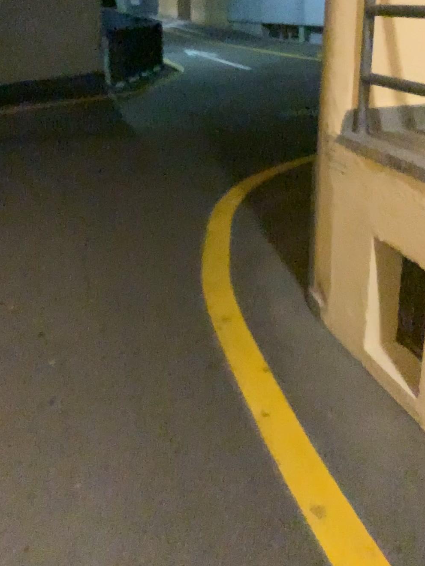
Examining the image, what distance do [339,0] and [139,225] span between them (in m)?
2.17

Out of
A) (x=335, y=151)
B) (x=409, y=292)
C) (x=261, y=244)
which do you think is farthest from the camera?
(x=261, y=244)

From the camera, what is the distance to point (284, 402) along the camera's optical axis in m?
2.64

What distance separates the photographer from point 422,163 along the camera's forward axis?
229cm

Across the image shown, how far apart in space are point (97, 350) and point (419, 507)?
1459 millimetres

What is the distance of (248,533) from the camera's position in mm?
2019

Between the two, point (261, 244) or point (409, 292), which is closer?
point (409, 292)

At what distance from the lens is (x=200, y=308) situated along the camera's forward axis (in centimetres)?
338

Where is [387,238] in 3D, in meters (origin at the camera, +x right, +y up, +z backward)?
(0.64, 0.17, -2.56)

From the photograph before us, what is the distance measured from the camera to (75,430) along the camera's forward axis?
247 cm

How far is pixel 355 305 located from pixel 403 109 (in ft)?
2.73

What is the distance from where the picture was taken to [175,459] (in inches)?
91.6

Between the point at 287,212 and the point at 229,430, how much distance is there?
2.44 meters

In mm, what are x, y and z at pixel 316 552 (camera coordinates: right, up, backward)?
(282, -733, -1958)

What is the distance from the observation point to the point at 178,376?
2808mm

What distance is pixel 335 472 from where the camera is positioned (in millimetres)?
2264

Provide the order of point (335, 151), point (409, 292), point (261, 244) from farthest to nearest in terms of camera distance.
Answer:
1. point (261, 244)
2. point (335, 151)
3. point (409, 292)

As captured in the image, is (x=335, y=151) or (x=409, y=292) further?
(x=335, y=151)

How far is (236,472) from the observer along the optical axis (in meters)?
2.27

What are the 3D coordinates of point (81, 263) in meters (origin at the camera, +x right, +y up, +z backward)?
(-0.74, 0.11, -3.91)

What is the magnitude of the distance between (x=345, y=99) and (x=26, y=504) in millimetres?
1922

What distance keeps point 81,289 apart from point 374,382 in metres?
1.59
